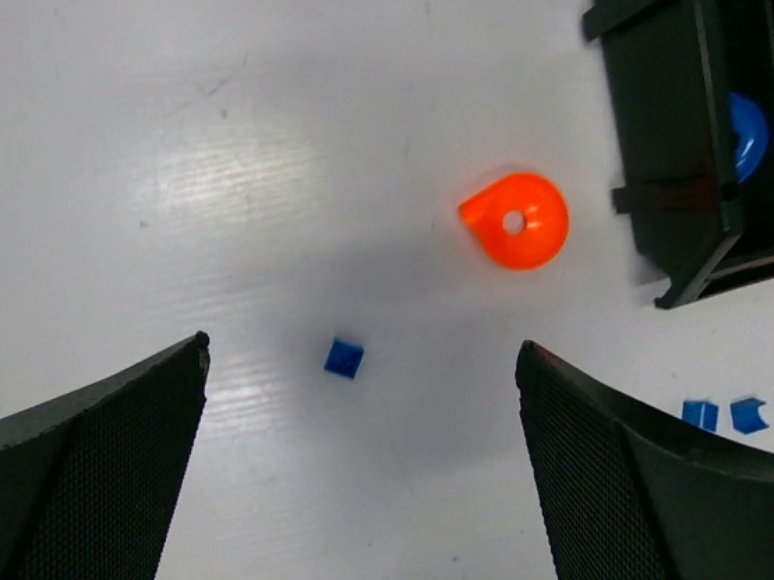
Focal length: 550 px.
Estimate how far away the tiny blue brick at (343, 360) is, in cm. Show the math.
Physical size ≈ 1.7 cm
Edges: (339, 375), (349, 343)
Size in the image = √((349 − 339)² + (375 − 343)²) = 34 px
Depth = focal length × physical size ÷ size in the image = 550 × 1.7 ÷ 34 = 27.5 cm
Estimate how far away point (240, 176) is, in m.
0.26
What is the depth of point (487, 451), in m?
0.29
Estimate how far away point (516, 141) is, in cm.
28.0
